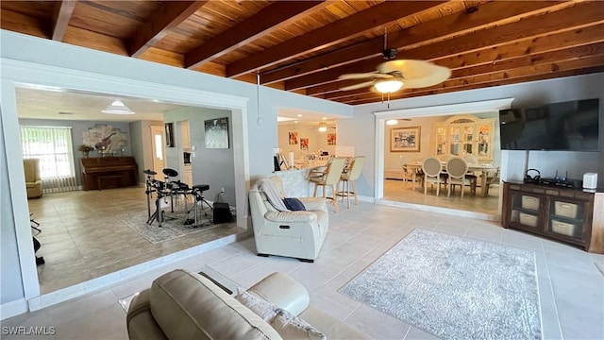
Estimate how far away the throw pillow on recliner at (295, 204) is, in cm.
348.1
